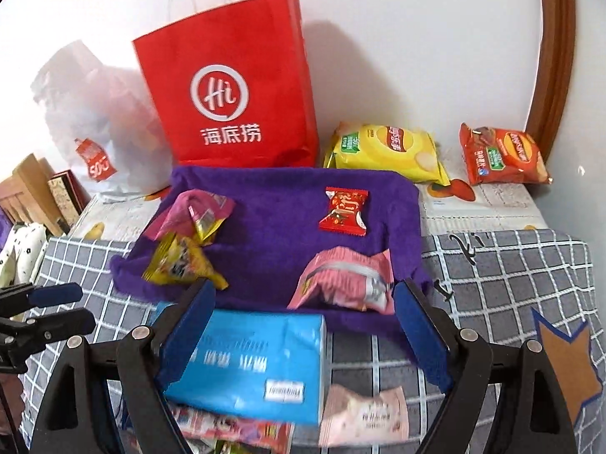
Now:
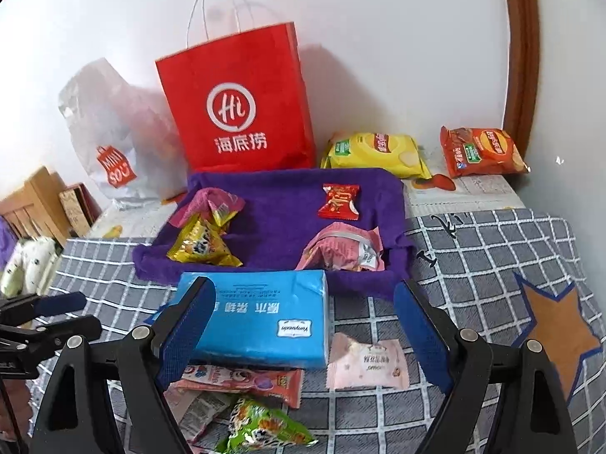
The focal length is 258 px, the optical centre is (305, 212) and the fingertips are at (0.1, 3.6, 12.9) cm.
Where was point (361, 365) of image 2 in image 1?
[359, 423]
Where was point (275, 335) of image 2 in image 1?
[262, 398]
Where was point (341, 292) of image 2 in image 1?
[342, 330]
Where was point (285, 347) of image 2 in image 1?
[274, 410]
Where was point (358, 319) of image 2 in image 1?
[360, 363]
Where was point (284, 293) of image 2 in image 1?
[273, 346]
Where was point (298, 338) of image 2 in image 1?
[289, 404]
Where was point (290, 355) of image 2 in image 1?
[279, 417]
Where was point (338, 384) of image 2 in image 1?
[332, 441]
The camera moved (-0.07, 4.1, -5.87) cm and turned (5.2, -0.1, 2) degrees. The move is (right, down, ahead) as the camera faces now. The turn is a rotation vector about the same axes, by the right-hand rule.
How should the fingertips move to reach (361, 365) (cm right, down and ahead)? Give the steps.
Same point in image 1: (359, 423)
Lens distortion: too large to triangulate
Estimated depth ≈ 18.6 cm
Right of the camera ≈ 4.8 cm
Down from the camera ≈ 13.0 cm
Offset = (right, down, depth) − fingertips = (4.8, 13.0, 18.6) − (0.1, 3.6, 12.9) = (4.7, 9.4, 5.7) cm
If I closed now, would that point be between the fingertips? no
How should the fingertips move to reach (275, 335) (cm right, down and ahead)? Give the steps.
Same point in image 1: (262, 398)
Lens distortion: too large to triangulate
Estimated depth ≈ 18.8 cm
Right of the camera ≈ -2.4 cm
Down from the camera ≈ 9.8 cm
Offset = (right, down, depth) − fingertips = (-2.4, 9.8, 18.8) − (0.1, 3.6, 12.9) = (-2.5, 6.2, 5.9) cm
If I closed now, would that point be between the fingertips? no
